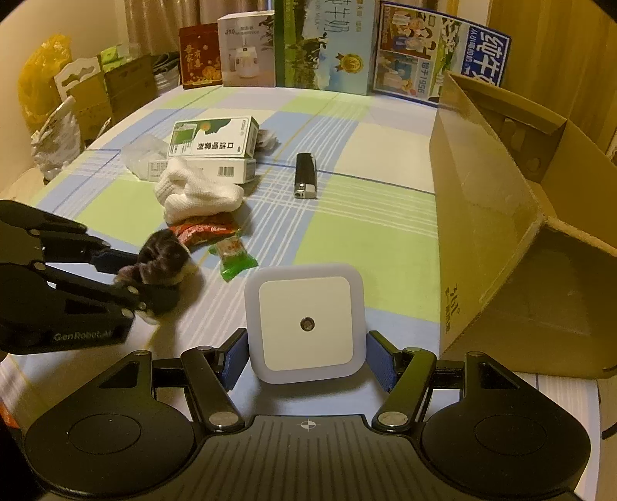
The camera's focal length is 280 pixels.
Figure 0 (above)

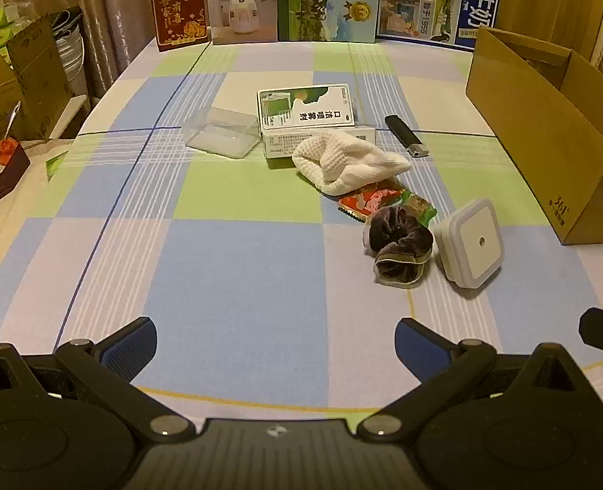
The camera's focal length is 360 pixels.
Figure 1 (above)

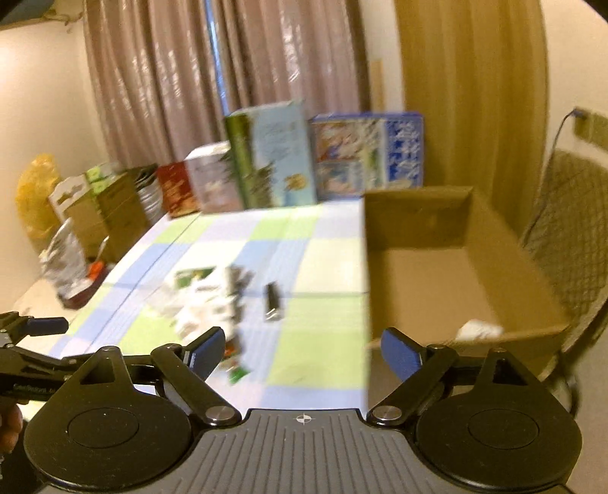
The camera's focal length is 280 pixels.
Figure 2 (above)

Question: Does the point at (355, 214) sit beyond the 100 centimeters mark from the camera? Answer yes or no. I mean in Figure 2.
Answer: No

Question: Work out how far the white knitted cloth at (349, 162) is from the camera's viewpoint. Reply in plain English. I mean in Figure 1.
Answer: The distance from the camera to the white knitted cloth at (349, 162) comes out to 34.7 centimeters.

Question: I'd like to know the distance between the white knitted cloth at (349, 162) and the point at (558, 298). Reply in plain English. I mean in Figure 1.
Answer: The white knitted cloth at (349, 162) and the point at (558, 298) are 25.5 centimeters apart.

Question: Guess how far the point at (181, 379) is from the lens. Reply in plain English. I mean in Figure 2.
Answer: Seen from the camera, the point at (181, 379) lies at a depth of 7.0 centimeters.

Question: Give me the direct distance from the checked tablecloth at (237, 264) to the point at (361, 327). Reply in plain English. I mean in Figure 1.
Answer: In the real scene, the checked tablecloth at (237, 264) and the point at (361, 327) are separated by 12.0 centimeters, point to point.

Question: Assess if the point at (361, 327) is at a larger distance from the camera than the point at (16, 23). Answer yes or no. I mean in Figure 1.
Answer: No

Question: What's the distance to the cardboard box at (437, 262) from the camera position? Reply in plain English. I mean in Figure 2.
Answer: The distance from the camera to the cardboard box at (437, 262) is 49.5 centimeters.

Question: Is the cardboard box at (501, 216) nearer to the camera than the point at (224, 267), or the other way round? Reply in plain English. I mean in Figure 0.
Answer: Between the point at (224, 267) and the cardboard box at (501, 216), the one that comes first in depth is the cardboard box at (501, 216).

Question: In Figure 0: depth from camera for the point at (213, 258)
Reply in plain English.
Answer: The photo places the point at (213, 258) at a depth of 24.5 centimeters.

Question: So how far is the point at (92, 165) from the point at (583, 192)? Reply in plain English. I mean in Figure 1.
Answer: The distance from the point at (92, 165) to the point at (583, 192) is 57.8 centimeters.

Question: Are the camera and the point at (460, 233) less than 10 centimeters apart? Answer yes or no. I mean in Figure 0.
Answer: No

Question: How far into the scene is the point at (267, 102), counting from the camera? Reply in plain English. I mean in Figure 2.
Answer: From where the picture was taken, the point at (267, 102) is about 141.6 centimeters away.

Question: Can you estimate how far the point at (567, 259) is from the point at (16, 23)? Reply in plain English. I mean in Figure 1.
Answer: The direct distance between the point at (16, 23) and the point at (567, 259) works out to 168.5 centimeters.

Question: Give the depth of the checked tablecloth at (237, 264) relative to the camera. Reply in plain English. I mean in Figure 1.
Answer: Seen from the camera, the checked tablecloth at (237, 264) lies at a depth of 31.6 centimeters.

